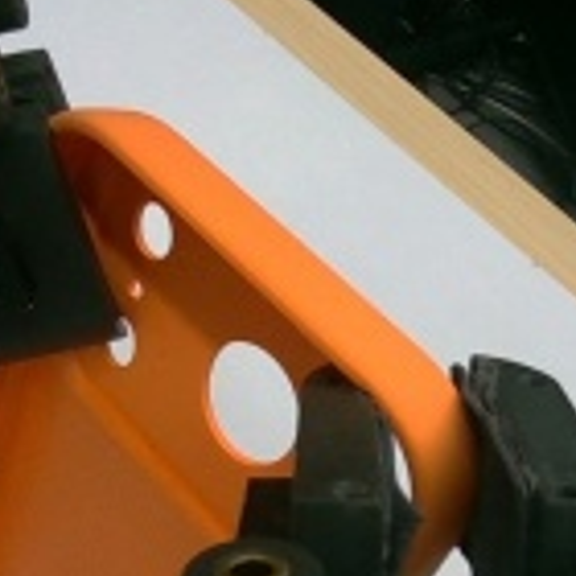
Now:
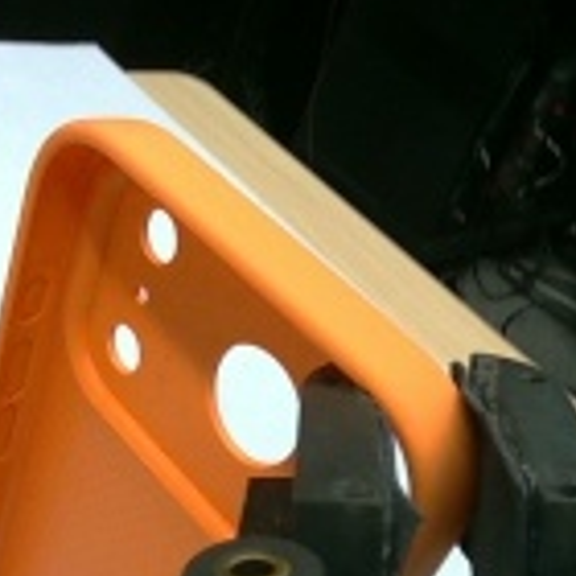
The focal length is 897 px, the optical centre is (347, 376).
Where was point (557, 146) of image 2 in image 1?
out of view
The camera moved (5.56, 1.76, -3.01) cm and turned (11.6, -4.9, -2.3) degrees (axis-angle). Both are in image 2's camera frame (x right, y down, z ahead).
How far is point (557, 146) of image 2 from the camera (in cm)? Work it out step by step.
Same point in image 1: out of view, so can't triangulate
Depth ≈ 202.9 cm
